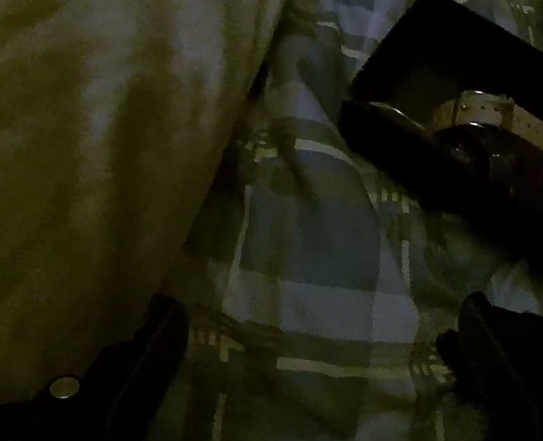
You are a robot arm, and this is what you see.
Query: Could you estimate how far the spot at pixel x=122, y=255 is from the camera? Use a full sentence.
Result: The spot at pixel x=122, y=255 sits 11.4cm from the camera.
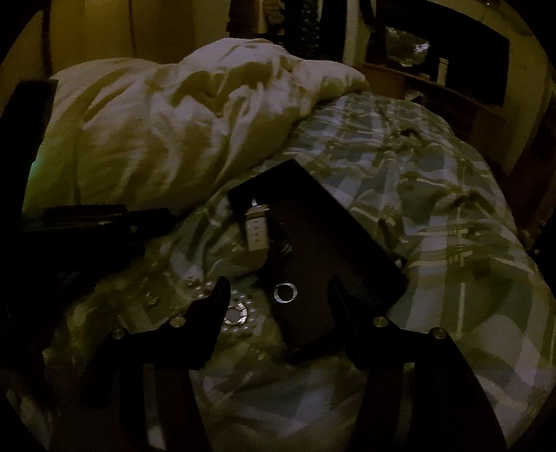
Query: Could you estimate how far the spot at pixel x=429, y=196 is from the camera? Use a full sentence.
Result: The spot at pixel x=429, y=196 sits 21.3cm from the camera.
